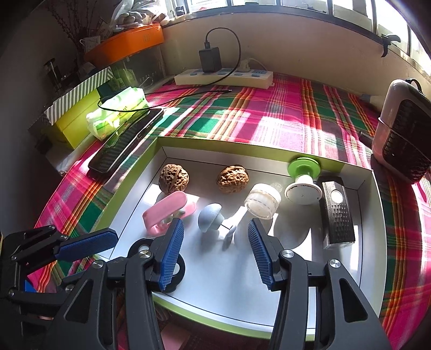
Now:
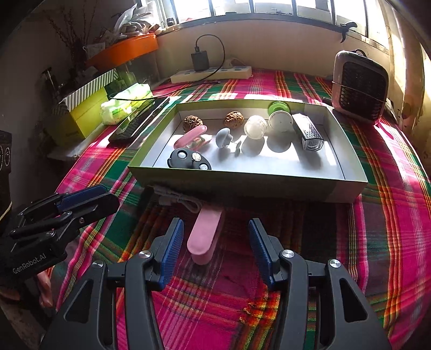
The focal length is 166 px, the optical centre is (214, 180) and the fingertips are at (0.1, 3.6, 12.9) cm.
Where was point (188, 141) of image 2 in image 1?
[158, 219]
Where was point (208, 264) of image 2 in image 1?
out of view
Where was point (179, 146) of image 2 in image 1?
[147, 222]
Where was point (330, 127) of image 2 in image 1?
[368, 203]
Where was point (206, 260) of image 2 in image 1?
out of view
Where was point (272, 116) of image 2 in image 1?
[292, 187]
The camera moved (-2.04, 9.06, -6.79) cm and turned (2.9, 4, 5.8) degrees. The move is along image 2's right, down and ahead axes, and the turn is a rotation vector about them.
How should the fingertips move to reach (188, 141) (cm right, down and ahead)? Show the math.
In image 1: (158, 219)
Lens distortion: small
Corrected for the turn = (158, 219) rotated by (-2.9, -4, -5.8) degrees = (149, 235)
Parallax in y = 235 − 141 = 94 px
Pixels from centre = 235 − 180 = 55 px
Depth = (focal length × move down − pixels from centre × move ahead) ÷ parallax = (166 × 9.06 − 55 × (-6.79)) ÷ 94 = (1503.96 − (-373.45)) ÷ 94 = 1877.41 ÷ 94 = 20.0 cm
Right of the camera ≈ -3.2 cm
Down from the camera ≈ -4.9 cm
Offset = (right, down, depth) − fingertips = (-3.2, -4.9, 20.0) − (0.1, 3.6, 12.9) = (-3.3, -8.5, 7.1) cm
Between the fingers? no
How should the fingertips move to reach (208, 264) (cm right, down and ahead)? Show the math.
In image 1: out of view, so can't triangulate
Depth by eye ≈ 12.3 cm
Right of the camera ≈ -0.5 cm
Down from the camera ≈ 6.9 cm
Offset = (right, down, depth) − fingertips = (-0.5, 6.9, 12.3) − (0.1, 3.6, 12.9) = (-0.6, 3.3, -0.6) cm
Between the fingers? no
